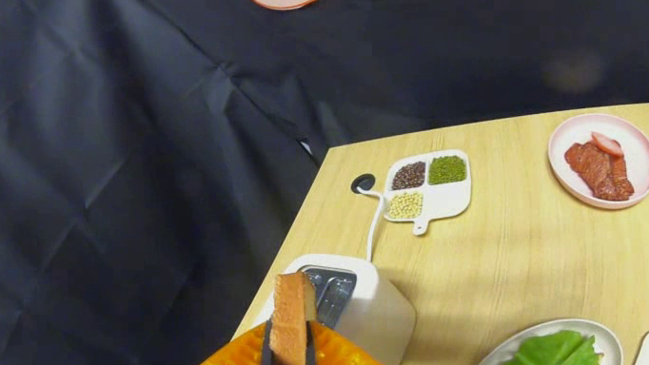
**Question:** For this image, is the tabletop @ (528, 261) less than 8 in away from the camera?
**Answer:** No

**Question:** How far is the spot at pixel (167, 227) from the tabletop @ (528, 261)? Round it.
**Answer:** About 35 in.

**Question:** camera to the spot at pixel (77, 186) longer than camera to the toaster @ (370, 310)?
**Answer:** Yes

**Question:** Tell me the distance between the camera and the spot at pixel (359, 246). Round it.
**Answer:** Maybe 22 in.

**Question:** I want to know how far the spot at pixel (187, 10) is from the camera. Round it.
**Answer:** Looks like 29 in.

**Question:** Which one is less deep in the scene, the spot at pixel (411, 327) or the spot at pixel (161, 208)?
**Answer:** the spot at pixel (411, 327)

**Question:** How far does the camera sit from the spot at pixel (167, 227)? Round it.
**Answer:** 32 in, roughly.

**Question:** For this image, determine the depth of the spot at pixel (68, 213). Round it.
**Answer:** It's about 23 in away.

